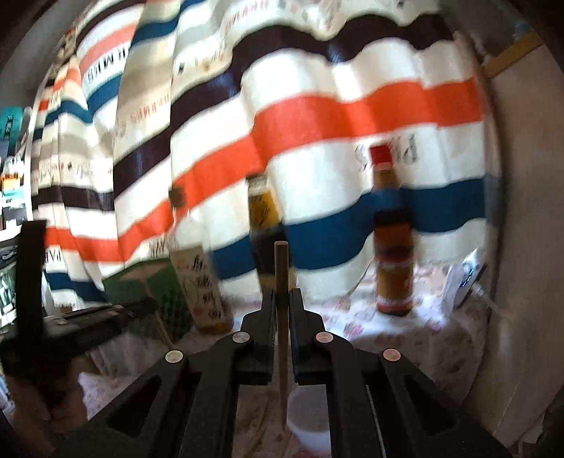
Euclidean point (113,118)–the white bowl at (310,414)	64.8 cm
larger camera distance the white bowl at (310,414) or point (142,343)	Point (142,343)
point (247,392) camera depth	32.3 cm
point (200,197) range from camera	32.8 cm
point (113,118) z distance from camera	32.8 cm
point (413,175) depth (from camera)	23.6 cm
camera range to point (209,124)	29.7 cm
distance camera to point (321,390)	24.1 cm
